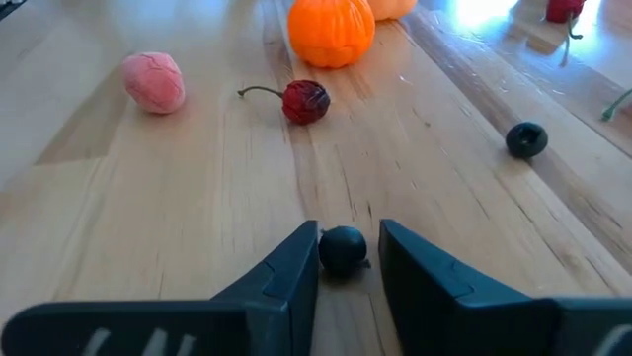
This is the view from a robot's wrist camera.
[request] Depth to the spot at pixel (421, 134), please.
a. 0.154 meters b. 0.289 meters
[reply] a
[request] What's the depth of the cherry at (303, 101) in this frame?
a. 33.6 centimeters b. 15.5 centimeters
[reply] b
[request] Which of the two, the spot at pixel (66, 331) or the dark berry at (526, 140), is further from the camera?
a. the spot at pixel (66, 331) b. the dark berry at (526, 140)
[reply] b
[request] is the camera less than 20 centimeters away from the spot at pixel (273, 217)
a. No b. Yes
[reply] b
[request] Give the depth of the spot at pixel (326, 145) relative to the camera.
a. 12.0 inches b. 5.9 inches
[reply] b
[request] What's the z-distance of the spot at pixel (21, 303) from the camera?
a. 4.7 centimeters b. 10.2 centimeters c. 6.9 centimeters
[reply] b
